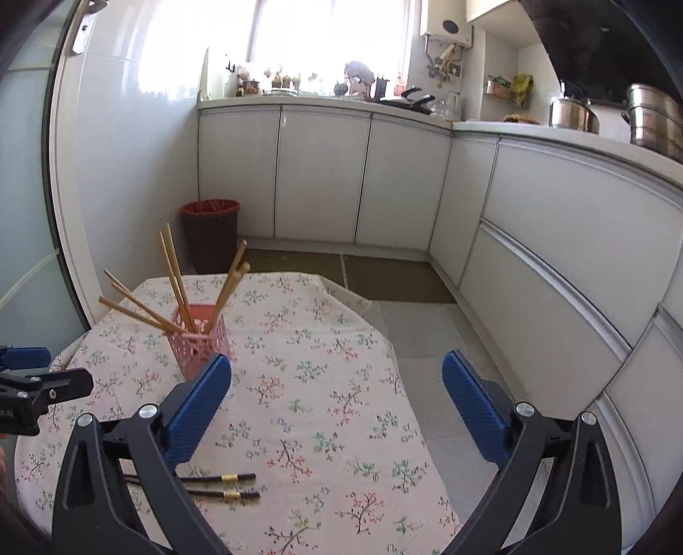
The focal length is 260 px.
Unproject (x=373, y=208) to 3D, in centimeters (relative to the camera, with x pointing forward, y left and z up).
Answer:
(123.6, -17.8, 35.6)

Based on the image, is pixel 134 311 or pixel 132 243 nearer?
pixel 134 311

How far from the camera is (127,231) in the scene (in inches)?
24.84

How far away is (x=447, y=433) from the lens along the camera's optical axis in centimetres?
56.0

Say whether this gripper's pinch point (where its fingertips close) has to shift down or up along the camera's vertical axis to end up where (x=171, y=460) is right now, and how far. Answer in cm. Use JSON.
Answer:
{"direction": "down", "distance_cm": 1.7}

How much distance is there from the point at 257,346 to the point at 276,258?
884 millimetres

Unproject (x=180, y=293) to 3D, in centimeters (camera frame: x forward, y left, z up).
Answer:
(34.0, 23.1, -1.6)

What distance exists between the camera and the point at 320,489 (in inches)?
9.34

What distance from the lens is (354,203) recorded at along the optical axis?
1.22 meters

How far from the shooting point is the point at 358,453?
0.28m

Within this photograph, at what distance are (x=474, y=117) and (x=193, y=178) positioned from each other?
160.7cm

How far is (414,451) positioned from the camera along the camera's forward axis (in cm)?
28.6

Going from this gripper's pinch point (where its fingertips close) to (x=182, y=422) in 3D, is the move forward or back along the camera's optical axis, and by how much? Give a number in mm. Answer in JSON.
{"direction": "back", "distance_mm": 64}

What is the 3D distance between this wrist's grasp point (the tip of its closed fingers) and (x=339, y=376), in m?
0.29

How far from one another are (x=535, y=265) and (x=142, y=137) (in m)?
1.27

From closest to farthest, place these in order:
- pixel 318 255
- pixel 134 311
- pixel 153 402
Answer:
pixel 153 402 → pixel 134 311 → pixel 318 255

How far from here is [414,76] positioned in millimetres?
1293

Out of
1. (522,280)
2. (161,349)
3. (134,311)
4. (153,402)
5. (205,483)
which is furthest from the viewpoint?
(522,280)

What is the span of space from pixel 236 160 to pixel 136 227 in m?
0.59

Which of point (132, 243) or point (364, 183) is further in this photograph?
point (364, 183)

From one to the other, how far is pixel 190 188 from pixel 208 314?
3.166 ft

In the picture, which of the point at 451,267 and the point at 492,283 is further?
the point at 451,267

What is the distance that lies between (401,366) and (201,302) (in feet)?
1.94

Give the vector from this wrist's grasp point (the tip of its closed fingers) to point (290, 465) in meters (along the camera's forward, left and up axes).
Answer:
(0.131, 0.058, -0.186)

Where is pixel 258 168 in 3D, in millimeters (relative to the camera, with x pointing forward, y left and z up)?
(1099, 364, 524)

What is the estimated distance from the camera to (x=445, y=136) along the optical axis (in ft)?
3.42

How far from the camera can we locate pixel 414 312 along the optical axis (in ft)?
3.35
